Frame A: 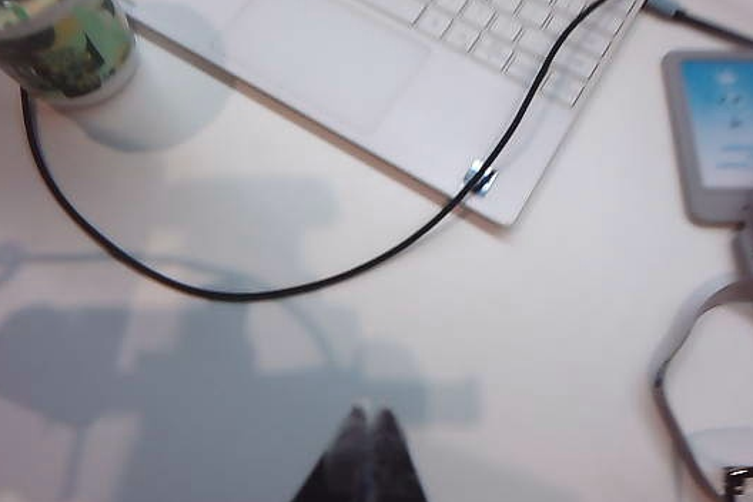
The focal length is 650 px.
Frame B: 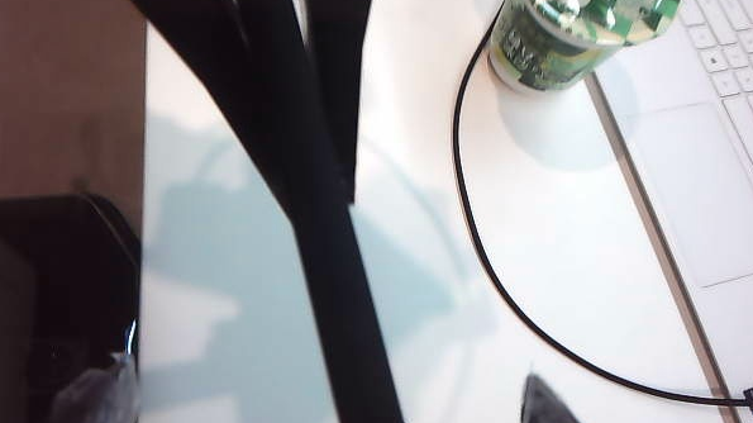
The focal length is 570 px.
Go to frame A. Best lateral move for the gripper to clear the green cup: right.
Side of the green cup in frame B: right.
